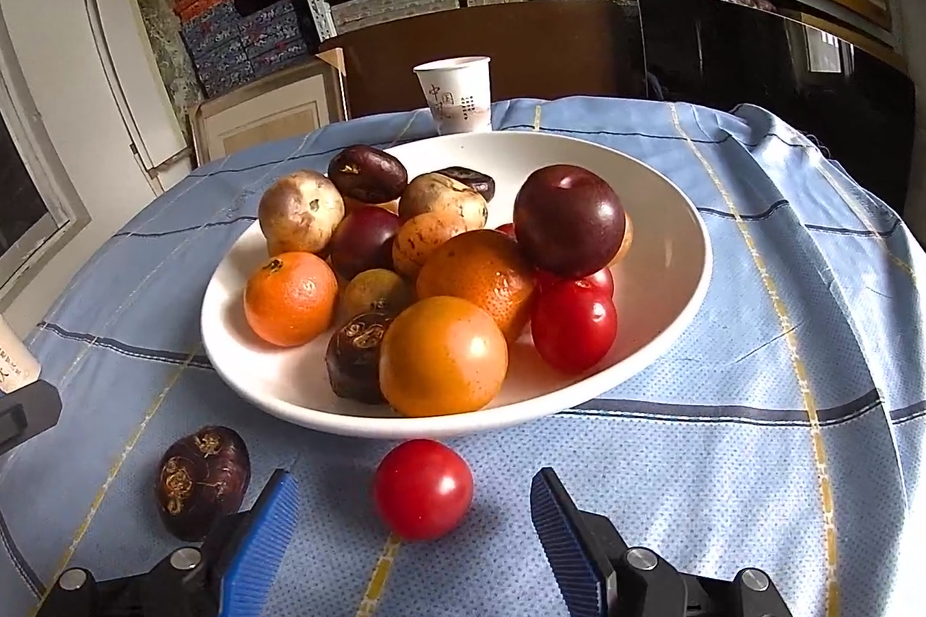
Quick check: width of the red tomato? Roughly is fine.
3 centimetres
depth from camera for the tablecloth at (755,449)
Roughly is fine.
12 centimetres
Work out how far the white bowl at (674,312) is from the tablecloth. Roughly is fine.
6 centimetres
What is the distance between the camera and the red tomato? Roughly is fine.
12 centimetres
